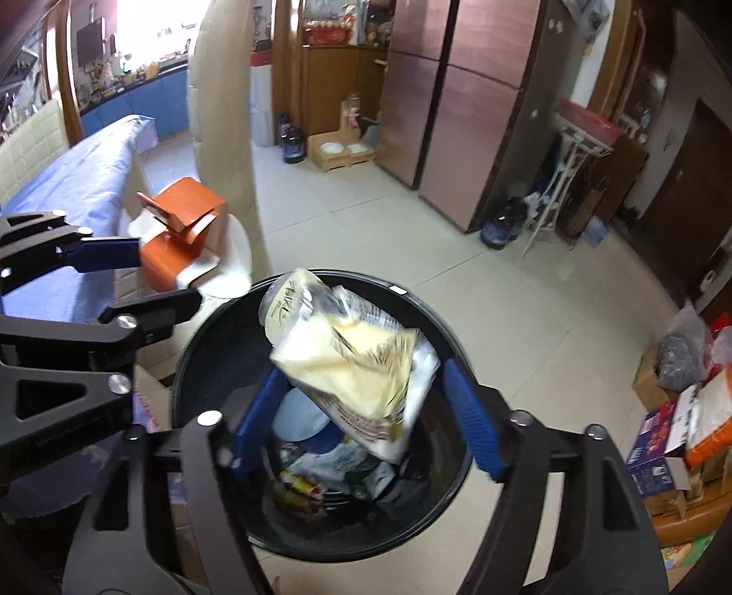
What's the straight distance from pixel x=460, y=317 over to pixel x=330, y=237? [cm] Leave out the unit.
67.0

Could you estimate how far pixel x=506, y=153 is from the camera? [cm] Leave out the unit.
102.2

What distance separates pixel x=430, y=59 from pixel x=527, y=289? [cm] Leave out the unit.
122.3

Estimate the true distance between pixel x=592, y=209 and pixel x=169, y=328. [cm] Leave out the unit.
192.7

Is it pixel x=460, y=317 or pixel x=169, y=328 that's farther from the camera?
pixel x=460, y=317

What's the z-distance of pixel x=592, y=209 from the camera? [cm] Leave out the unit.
124.0

